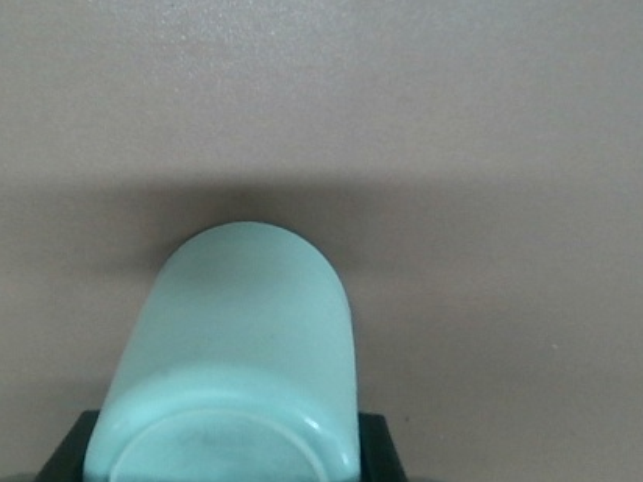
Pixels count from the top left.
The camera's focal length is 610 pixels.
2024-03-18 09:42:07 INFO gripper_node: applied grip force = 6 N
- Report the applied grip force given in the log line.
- The applied grip force is 6 N.
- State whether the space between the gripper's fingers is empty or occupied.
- It is occupied.
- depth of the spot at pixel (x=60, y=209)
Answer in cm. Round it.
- Roughly 18 cm.
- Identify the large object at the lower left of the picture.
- It is a pale mint-green cup.
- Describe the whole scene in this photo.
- A pale mint-green cup sits between the dark fingers of a gripper, with its closed base facing the camera. Behind it is a plain grey-brown surface with soft shadows and a few tiny specks. Nothing else is in view.
